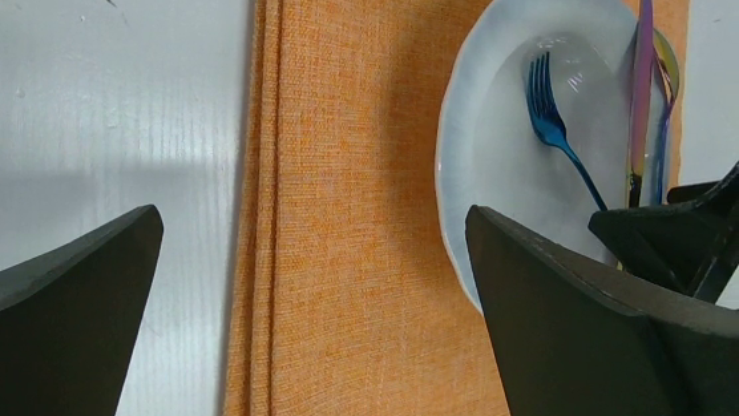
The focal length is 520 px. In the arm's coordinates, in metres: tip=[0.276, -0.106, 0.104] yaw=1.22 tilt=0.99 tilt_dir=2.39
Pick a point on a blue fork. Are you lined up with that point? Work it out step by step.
Blue fork: pixel (548, 125)
Going straight down, the gripper lands at: (204, 194)
Error right in the picture ≈ 0.214 m
Error up in the picture ≈ 0.036 m
Picture right, in the arm's axes = (cos(yaw), sin(yaw)) = (cos(1.22), sin(1.22)) = (0.344, 0.939)
Picture up, in the arm's axes = (-sin(yaw), cos(yaw)) = (-0.939, 0.344)
Move = error right × picture right + error up × picture up = 0.214 × (0.344, 0.939) + 0.036 × (-0.939, 0.344) = (0.040, 0.213) m
Goal = tip + move = (0.276, -0.106) + (0.040, 0.213) = (0.316, 0.107) m
Length of the move = √(0.040² + 0.213²) = 0.217 m
Lined up (within 0.02 m)? 0.217 ≥ 0.02, so no
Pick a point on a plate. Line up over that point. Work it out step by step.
Plate: pixel (492, 162)
Going straight down, the gripper lands at: (204, 194)
Error right in the picture ≈ 0.169 m
Error up in the picture ≈ 0.013 m
Picture right, in the arm's axes = (cos(yaw), sin(yaw)) = (cos(1.22), sin(1.22)) = (0.344, 0.939)
Picture up, in the arm's axes = (-sin(yaw), cos(yaw)) = (-0.939, 0.344)
Move = error right × picture right + error up × picture up = 0.169 × (0.344, 0.939) + 0.013 × (-0.939, 0.344) = (0.046, 0.163) m
Goal = tip + move = (0.276, -0.106) + (0.046, 0.163) = (0.322, 0.057) m
Length of the move = √(0.046² + 0.163²) = 0.169 m
Already lined up (within 0.02 m)? 0.169 ≥ 0.02, so no
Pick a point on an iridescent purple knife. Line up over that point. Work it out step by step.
Iridescent purple knife: pixel (642, 65)
Going straight down, the gripper lands at: (204, 194)
Error right in the picture ≈ 0.258 m
Error up in the picture ≈ 0.072 m
Picture right, in the arm's axes = (cos(yaw), sin(yaw)) = (cos(1.22), sin(1.22)) = (0.344, 0.939)
Picture up, in the arm's axes = (-sin(yaw), cos(yaw)) = (-0.939, 0.344)
Move = error right × picture right + error up × picture up = 0.258 × (0.344, 0.939) + 0.072 × (-0.939, 0.344) = (0.021, 0.267) m
Goal = tip + move = (0.276, -0.106) + (0.021, 0.267) = (0.297, 0.161) m
Length of the move = √(0.021² + 0.267²) = 0.268 m
Already lined up (within 0.02 m)? 0.268 ≥ 0.02, so no
